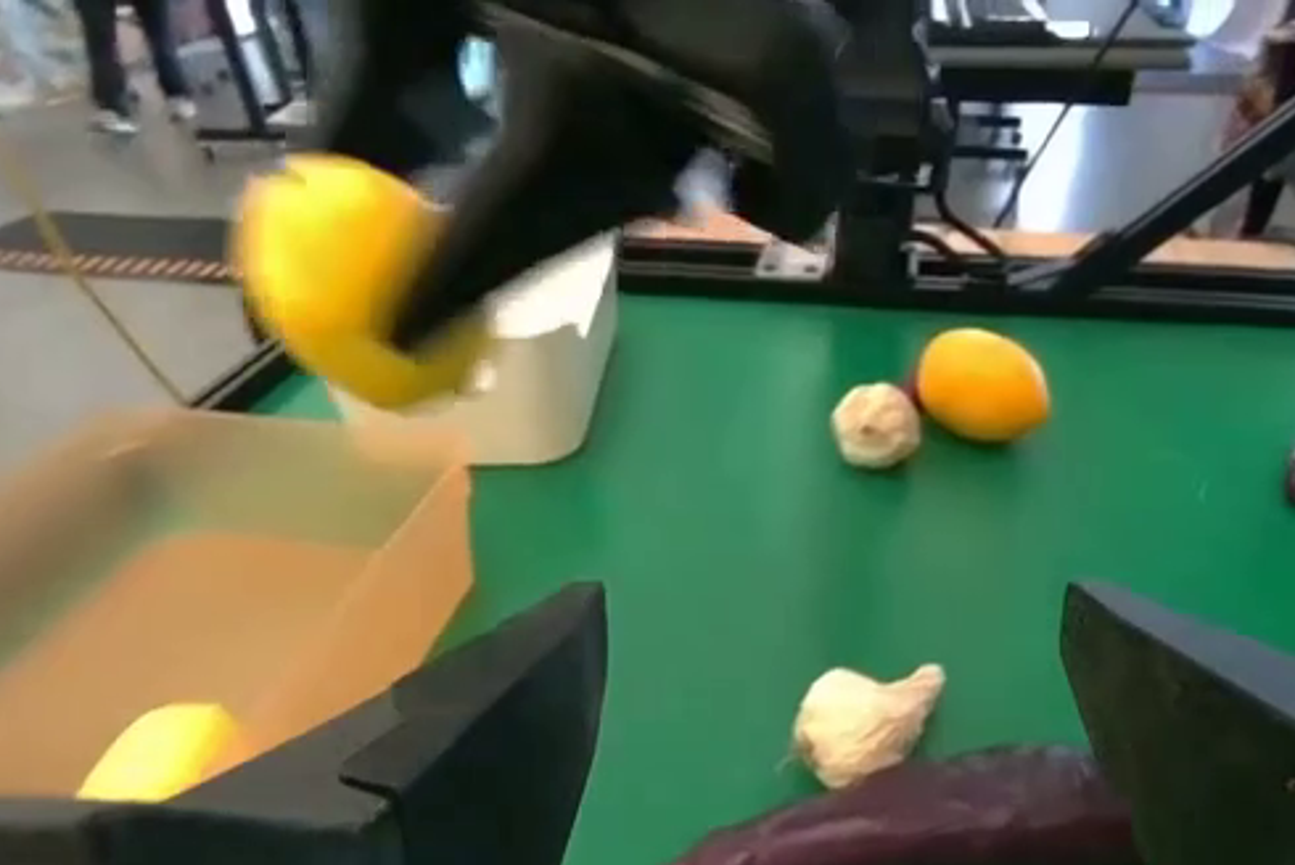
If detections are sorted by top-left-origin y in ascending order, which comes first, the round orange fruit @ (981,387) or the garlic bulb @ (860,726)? the round orange fruit
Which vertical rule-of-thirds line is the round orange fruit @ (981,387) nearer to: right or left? right
